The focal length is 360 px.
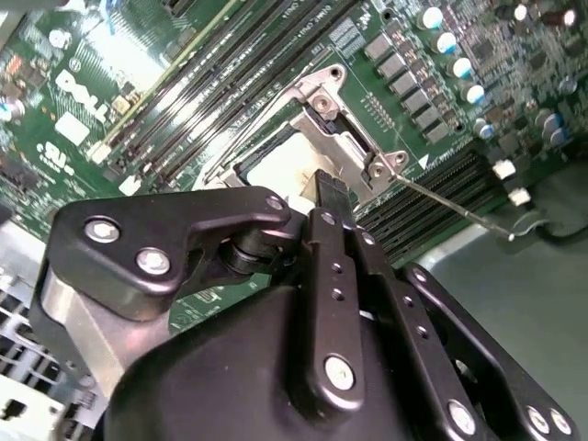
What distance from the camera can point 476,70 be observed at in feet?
0.555

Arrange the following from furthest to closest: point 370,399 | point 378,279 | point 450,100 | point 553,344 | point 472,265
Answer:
point 472,265 → point 450,100 → point 553,344 → point 378,279 → point 370,399

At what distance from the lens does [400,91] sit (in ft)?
0.548

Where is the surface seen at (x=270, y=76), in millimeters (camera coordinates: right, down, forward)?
(-10, -66, 168)

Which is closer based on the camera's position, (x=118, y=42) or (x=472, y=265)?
(x=118, y=42)

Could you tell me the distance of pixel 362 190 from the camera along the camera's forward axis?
0.184 m

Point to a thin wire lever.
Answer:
(459, 209)

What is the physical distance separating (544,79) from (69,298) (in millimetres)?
210

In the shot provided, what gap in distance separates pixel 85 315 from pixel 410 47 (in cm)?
16.3

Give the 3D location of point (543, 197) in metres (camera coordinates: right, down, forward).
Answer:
(0.136, -0.012, 0.195)

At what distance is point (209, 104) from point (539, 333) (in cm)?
18.0

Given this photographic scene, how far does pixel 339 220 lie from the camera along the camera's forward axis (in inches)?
4.87

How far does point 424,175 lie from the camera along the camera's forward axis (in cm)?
19.6

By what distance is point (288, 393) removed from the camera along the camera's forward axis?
6.3 cm

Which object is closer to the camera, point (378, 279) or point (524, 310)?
point (378, 279)

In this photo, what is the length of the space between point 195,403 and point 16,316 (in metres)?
0.252

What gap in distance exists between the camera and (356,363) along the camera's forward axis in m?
0.067

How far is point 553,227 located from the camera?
0.180m
